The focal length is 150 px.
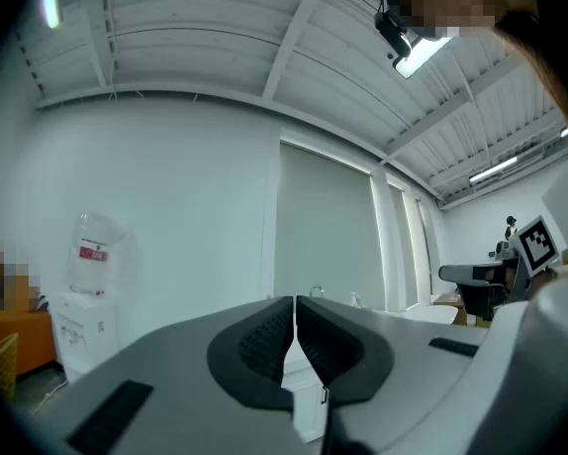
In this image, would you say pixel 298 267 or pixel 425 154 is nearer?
pixel 298 267

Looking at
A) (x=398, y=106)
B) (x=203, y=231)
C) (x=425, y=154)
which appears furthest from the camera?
(x=425, y=154)

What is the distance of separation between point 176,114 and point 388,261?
3.171m

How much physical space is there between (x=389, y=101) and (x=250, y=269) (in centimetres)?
248.5

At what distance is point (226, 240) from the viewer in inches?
42.07

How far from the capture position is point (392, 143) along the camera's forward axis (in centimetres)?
188.6

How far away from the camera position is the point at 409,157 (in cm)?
214.4

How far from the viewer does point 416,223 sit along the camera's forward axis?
2393 mm

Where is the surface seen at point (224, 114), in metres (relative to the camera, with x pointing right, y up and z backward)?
(-0.667, 1.216, -1.340)

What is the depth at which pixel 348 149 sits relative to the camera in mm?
1927

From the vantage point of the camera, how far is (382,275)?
5.883ft

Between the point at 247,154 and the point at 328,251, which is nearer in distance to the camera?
the point at 247,154

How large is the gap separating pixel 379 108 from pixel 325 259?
2.071 metres

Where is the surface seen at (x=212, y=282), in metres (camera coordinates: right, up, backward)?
(-0.500, -0.377, -0.962)

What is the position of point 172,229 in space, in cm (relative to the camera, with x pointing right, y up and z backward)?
(-80.2, -1.6, -95.1)

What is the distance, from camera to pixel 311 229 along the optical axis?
5.090 ft

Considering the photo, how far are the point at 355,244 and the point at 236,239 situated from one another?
1.405 metres

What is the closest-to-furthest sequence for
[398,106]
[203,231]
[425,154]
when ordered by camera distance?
1. [203,231]
2. [398,106]
3. [425,154]

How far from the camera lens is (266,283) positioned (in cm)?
108.4

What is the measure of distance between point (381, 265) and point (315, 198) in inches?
52.93

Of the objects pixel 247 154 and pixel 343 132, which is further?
pixel 343 132

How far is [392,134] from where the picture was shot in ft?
5.776

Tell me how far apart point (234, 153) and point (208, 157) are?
0.234m
